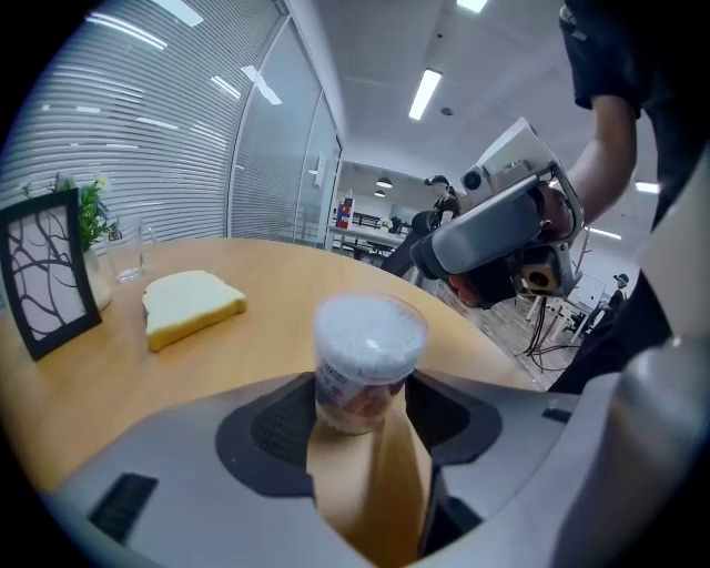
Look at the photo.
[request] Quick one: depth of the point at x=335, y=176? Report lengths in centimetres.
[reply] 313.2 centimetres, roughly.
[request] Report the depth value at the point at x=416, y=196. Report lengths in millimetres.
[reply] It's roughly 3702 millimetres from the lens.
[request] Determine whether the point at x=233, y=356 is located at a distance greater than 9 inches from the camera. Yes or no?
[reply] no
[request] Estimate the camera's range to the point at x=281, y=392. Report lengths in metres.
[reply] Roughly 0.062 metres.
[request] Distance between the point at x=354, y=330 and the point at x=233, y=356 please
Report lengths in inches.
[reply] Around 4.8 inches, point to point.
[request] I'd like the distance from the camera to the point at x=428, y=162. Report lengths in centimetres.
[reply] 295.7 centimetres from the camera.
